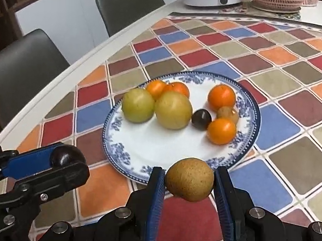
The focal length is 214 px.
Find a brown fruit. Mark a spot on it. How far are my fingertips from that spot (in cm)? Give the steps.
Where the fingertips would meet: pixel (191, 174), depth ≈ 12.9 cm
Brown fruit: pixel (189, 178), depth ≈ 10.7 cm
Ahead = object depth - fingertip depth = 10.7 - 12.9 = -2.2 cm
Right of the fingertips ≈ -0.1 cm
Down from the fingertips ≈ -0.4 cm
Straight-line distance = sqrt(ahead^2 + right^2 + down^2) = sqrt((-2.2)^2 + (-0.1)^2 + (-0.4)^2) = 2.2 cm
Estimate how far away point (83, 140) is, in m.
0.295
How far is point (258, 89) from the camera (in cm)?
33.2
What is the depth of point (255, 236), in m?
0.069
